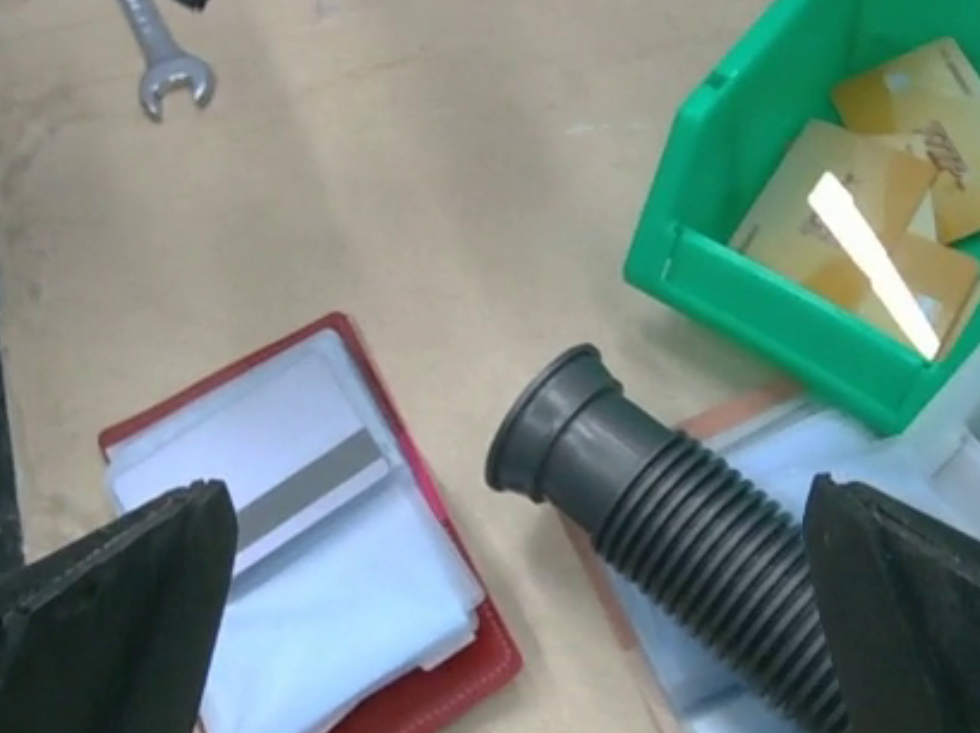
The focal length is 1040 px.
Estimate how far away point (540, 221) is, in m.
0.426
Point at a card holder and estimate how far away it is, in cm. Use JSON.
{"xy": [355, 576], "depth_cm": 34.3}
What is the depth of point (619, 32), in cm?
47.2
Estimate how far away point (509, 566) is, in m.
0.356
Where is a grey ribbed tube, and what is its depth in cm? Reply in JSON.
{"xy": [696, 535], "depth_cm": 28.9}
